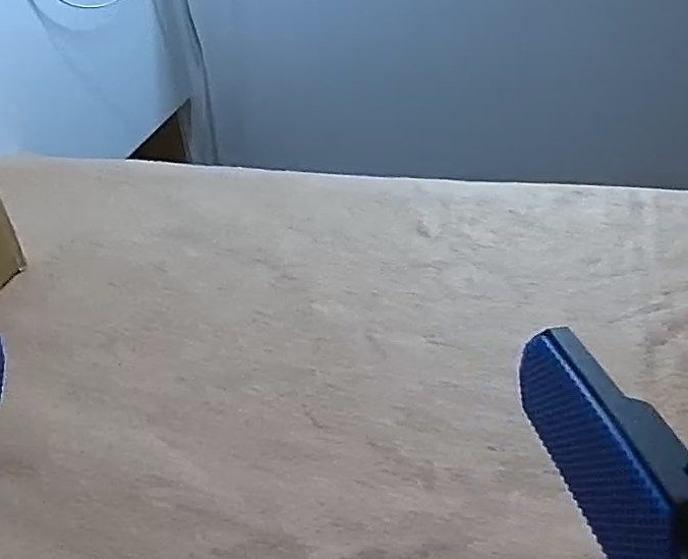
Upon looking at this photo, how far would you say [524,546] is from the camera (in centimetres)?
22.5

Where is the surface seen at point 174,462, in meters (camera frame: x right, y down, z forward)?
(-0.073, 0.086, 0.271)

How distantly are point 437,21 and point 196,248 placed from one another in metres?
0.52

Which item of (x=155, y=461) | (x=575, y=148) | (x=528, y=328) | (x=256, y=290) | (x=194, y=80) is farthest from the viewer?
(x=194, y=80)

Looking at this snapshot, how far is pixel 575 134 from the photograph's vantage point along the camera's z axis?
79.9 centimetres

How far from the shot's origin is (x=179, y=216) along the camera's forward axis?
0.43 meters

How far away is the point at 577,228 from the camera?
0.37 meters

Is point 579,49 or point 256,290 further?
point 579,49

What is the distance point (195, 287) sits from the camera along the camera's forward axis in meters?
0.37

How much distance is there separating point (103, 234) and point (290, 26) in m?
0.51

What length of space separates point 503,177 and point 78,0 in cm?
61.3

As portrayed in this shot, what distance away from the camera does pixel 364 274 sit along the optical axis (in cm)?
36.6

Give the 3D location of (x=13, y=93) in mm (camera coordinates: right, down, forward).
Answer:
(-346, -187, 572)

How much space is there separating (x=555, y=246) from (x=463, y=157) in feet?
1.71

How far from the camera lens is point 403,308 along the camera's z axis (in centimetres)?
34.1

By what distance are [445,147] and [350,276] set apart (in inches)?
21.49

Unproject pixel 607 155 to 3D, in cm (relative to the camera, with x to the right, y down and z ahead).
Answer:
(36.7, -15.5, 80.4)

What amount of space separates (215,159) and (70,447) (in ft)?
2.54

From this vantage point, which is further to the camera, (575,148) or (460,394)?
(575,148)

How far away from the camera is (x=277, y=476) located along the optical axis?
10.37 inches

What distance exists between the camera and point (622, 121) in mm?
769

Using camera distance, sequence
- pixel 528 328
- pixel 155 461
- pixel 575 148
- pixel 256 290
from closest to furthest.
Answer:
pixel 155 461
pixel 528 328
pixel 256 290
pixel 575 148

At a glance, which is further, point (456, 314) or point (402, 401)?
point (456, 314)
